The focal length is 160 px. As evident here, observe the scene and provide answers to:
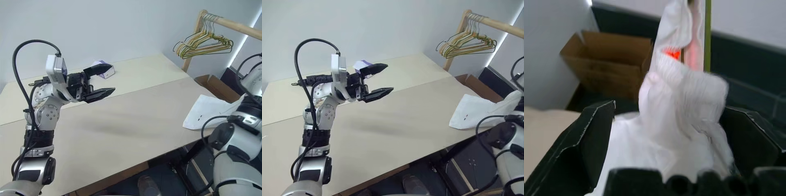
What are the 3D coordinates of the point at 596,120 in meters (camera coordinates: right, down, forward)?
(-0.025, 0.011, 0.073)

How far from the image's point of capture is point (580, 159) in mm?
60

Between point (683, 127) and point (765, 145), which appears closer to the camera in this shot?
point (765, 145)

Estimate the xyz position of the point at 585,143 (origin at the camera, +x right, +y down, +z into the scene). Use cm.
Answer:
(-2.6, 1.8, 6.2)

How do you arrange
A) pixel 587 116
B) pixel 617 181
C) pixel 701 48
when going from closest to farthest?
pixel 617 181, pixel 587 116, pixel 701 48

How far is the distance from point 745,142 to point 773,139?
13 millimetres

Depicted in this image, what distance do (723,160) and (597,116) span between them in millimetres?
63

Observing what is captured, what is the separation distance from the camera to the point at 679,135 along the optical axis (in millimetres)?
89

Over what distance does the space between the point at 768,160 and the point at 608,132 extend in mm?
75

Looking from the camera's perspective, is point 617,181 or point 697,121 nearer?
point 617,181

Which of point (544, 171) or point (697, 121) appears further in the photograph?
point (697, 121)

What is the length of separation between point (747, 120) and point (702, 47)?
0.07m

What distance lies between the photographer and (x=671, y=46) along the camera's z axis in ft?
0.42

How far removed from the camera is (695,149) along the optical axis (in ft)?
0.27

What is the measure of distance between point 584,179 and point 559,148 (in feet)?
0.06

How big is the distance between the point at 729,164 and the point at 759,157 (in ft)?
0.05

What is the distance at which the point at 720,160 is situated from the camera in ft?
0.26

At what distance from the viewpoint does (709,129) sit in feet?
0.27

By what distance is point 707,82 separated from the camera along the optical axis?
0.08 m

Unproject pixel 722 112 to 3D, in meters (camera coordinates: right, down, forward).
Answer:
(0.036, 0.008, 0.084)

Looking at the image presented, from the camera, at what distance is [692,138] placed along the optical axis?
0.08m

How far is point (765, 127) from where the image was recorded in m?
0.07

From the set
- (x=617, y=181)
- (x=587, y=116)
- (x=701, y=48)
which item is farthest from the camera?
(x=701, y=48)
